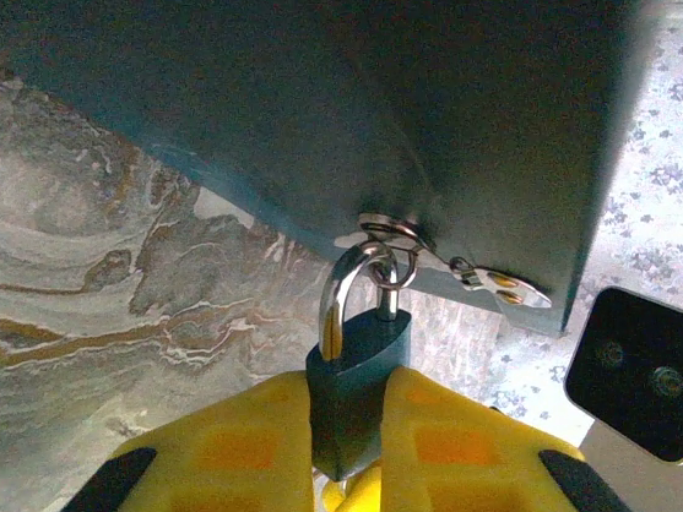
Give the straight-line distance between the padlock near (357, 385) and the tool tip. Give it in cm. 0.8
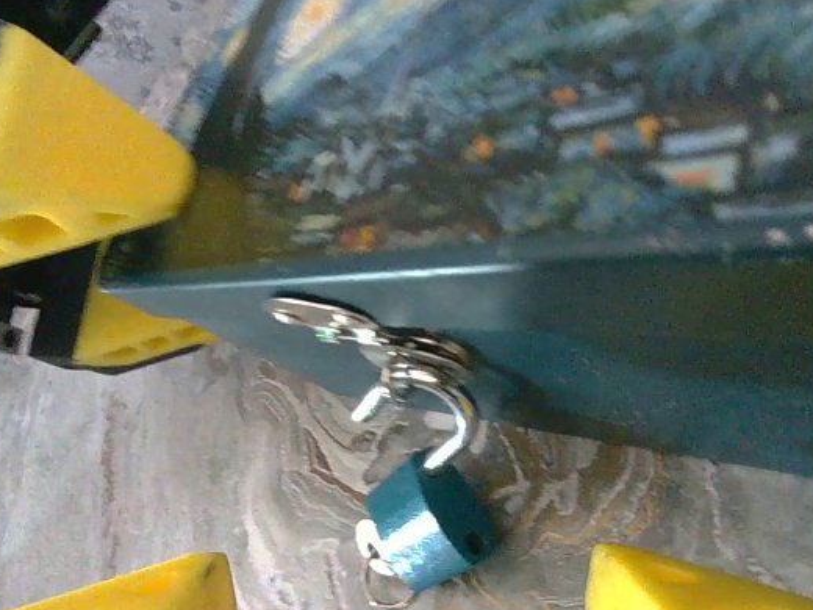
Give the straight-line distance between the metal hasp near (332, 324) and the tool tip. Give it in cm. 4.1
